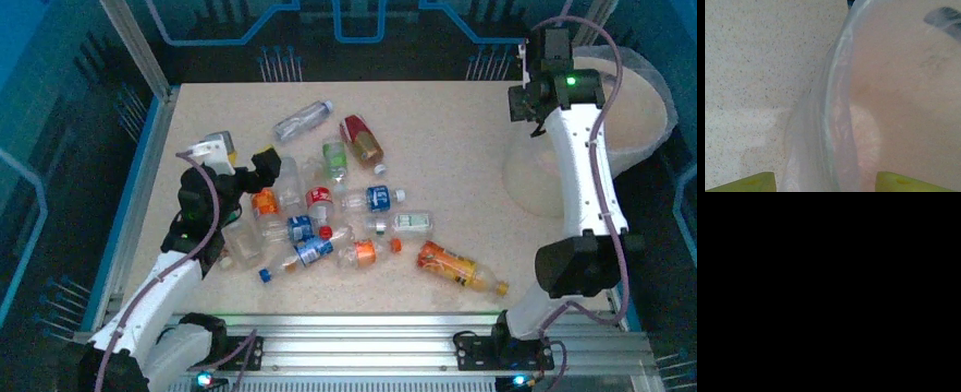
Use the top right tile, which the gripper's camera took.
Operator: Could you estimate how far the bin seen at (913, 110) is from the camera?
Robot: 372 millimeters
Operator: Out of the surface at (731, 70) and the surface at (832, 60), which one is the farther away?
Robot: The surface at (731, 70)
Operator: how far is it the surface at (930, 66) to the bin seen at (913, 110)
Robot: 106 millimeters
